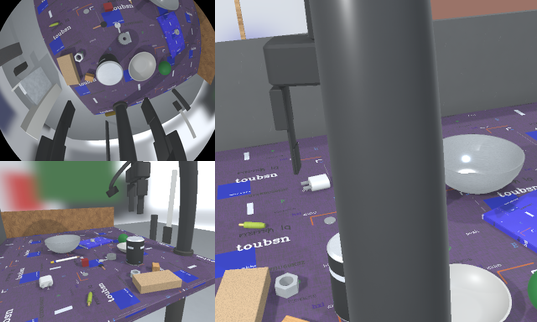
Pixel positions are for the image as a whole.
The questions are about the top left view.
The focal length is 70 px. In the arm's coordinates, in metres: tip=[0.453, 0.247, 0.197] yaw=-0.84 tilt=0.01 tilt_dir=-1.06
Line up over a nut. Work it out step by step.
Nut: pixel (77, 58)
Where the gripper would land: (106, 72)
Offset right in the image ≈ -0.112 m
Offset up in the image ≈ 0.019 m
Image right, in the arm's axes = (cos(yaw), sin(yaw)) = (cos(-0.84), sin(-0.84)) = (0.667, -0.745)
Image up, in the arm's axes = (-sin(yaw), cos(yaw)) = (0.745, 0.667)
Move = offset right × image right + offset up × image up = -0.112 × (0.667, -0.745) + 0.019 × (0.745, 0.667) = (-0.061, 0.096) m
Target = tip + move = (0.453, 0.247) + (-0.061, 0.096) = (0.392, 0.343) m
Distance to move = √((-0.061)² + 0.096²) = 0.114 m
Lined up before moving (within 0.02 m)? 0.114 ≥ 0.02, so no
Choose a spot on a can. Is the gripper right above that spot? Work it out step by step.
Can: pixel (109, 70)
Where the gripper would land: (106, 72)
Offset right in the image ≈ 0.007 m
Offset up in the image ≈ 0.007 m
Image right, in the arm's axes = (cos(yaw), sin(yaw)) = (cos(-0.84), sin(-0.84)) = (0.667, -0.745)
Image up, in the arm's axes = (-sin(yaw), cos(yaw)) = (0.745, 0.667)
Move = offset right × image right + offset up × image up = 0.007 × (0.667, -0.745) + 0.007 × (0.745, 0.667) = (0.010, -0.001) m
Target = tip + move = (0.453, 0.247) + (0.010, -0.001) = (0.463, 0.246) m
Distance to move = √(0.010² + (-0.001)²) = 0.010 m
Lined up (within 0.02 m)? 0.010 < 0.02, so yes
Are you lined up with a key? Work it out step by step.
Key: pixel (101, 25)
Where the gripper would land: (106, 72)
Offset right in the image ≈ -0.010 m
Offset up in the image ≈ 0.138 m
Image right, in the arm's axes = (cos(yaw), sin(yaw)) = (cos(-0.84), sin(-0.84)) = (0.667, -0.745)
Image up, in the arm's axes = (-sin(yaw), cos(yaw)) = (0.745, 0.667)
Move = offset right × image right + offset up × image up = -0.010 × (0.667, -0.745) + 0.138 × (0.745, 0.667) = (0.096, 0.099) m
Target = tip + move = (0.453, 0.247) + (0.096, 0.099) = (0.549, 0.346) m
Distance to move = √(0.096² + 0.099²) = 0.138 m
Lined up (within 0.02 m)? 0.138 ≥ 0.02, so no
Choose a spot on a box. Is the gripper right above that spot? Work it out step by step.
Box: pixel (69, 69)
Where the gripper would land: (106, 72)
Offset right in the image ≈ -0.150 m
Offset up in the image ≈ -0.016 m (measured in the arm's xy plane; from this camera angle, the point appears above the landing spot)
Image right, in the arm's axes = (cos(yaw), sin(yaw)) = (cos(-0.84), sin(-0.84)) = (0.667, -0.745)
Image up, in the arm's axes = (-sin(yaw), cos(yaw)) = (0.745, 0.667)
Move = offset right × image right + offset up × image up = -0.150 × (0.667, -0.745) + (-0.016) × (0.745, 0.667) = (-0.112, 0.101) m
Target = tip + move = (0.453, 0.247) + (-0.112, 0.101) = (0.341, 0.348) m
Distance to move = √((-0.112)² + 0.101²) = 0.151 m
Lined up (within 0.02 m)? 0.151 ≥ 0.02, so no
